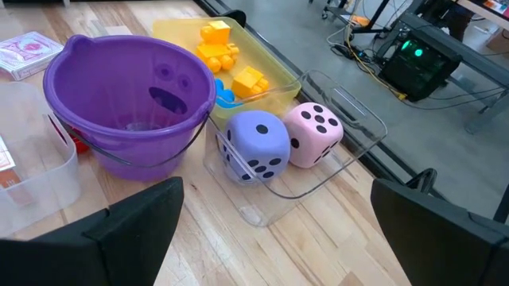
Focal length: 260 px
Estimate the purple cup's real width, not how big it looks in the image. Reply in plain English.
The width of the purple cup is 16.8 cm.
How far is the purple die seen at (254,147) from me, looking through this camera? Reply in plain English.
The distance from the camera to the purple die seen at (254,147) comes out to 33.1 cm.
Give me the range from the camera to the pink die seen at (313,136). Reply in plain English.
In camera coordinates, the pink die seen at (313,136) has a depth of 38.4 cm.
How far back from the lens is the purple cup? Reply in plain English.
The photo places the purple cup at a depth of 36.6 cm.
What is the direct line distance between the purple cup seen at (130,100) and the purple die seen at (254,147)? Reply in plain English.
As the crow flies, the purple cup to the purple die seen at (254,147) is 19.1 cm.
